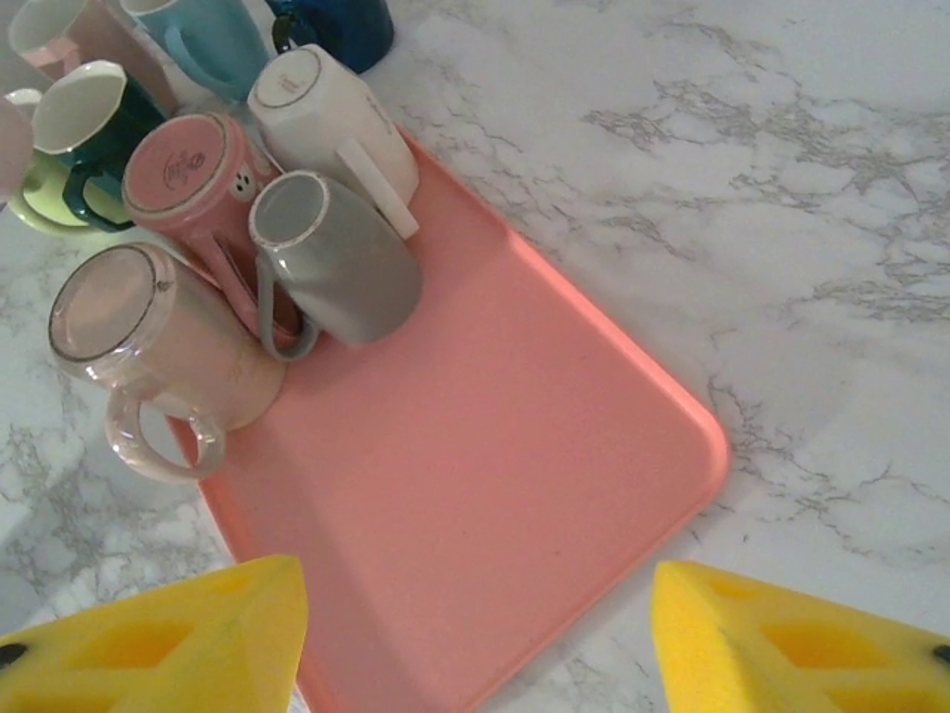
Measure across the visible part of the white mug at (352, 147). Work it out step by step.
True size: about 12.0 cm
Endpoints: (261, 76), (411, 194)
Apparent size = sqrt((411 - 261)^2 + (194 - 76)^2) = 191 px
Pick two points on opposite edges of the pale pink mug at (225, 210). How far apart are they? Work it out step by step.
True size: about 7.6 cm
Endpoints: (185, 253), (271, 162)
Apparent size = sqrt((271 - 185)^2 + (253 - 162)^2) = 125 px
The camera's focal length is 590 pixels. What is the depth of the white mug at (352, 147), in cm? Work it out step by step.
Depth = focal length * true size / apparent size = 590 * 12.0 / 191 = 37.1 cm
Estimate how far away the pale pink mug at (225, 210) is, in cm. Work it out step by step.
Depth = focal length * true size / apparent size = 590 * 7.6 / 125 = 35.9 cm
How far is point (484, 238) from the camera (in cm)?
40.2
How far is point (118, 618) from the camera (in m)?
0.070
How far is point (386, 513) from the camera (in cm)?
35.1
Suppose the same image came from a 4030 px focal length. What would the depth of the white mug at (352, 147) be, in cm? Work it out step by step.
Depth = focal length * true size / apparent size = 4030 * 12.0 / 191 = 253.2 cm
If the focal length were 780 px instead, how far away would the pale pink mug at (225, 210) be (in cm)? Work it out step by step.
Depth = focal length * true size / apparent size = 780 * 7.6 / 125 = 47.4 cm
